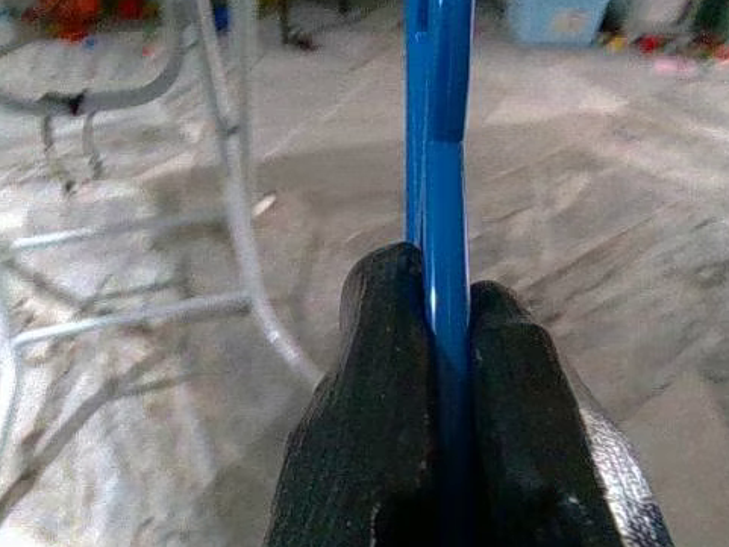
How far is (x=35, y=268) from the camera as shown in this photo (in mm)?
1200

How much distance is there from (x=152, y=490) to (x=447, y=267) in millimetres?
913

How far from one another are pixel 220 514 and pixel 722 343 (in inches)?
36.89

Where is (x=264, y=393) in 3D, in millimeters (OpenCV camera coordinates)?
(-163, 196, 1002)

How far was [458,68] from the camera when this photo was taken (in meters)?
0.077

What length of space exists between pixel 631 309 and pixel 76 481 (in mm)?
1007

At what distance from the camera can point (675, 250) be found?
131.4cm

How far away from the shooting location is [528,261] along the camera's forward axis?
4.165ft

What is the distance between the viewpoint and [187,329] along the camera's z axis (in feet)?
3.606

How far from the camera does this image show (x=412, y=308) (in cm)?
7.7

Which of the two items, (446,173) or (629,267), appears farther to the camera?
(629,267)

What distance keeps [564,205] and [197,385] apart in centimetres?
92.1

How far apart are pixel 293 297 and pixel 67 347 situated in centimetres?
39.8

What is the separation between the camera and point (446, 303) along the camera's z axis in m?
0.075

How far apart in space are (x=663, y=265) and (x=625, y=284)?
0.120m

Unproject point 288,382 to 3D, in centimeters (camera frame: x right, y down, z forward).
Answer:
(-12.6, 18.2, 101.9)

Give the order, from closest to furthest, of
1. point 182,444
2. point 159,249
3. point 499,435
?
point 499,435 → point 182,444 → point 159,249

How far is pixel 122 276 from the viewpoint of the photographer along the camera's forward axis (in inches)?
46.93

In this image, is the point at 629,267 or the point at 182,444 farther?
the point at 629,267

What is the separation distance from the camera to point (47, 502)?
2.812ft

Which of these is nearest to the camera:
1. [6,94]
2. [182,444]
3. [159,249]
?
[6,94]

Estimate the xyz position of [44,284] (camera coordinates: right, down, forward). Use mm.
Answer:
(-603, 21, 1170)

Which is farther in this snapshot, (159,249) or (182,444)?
(159,249)
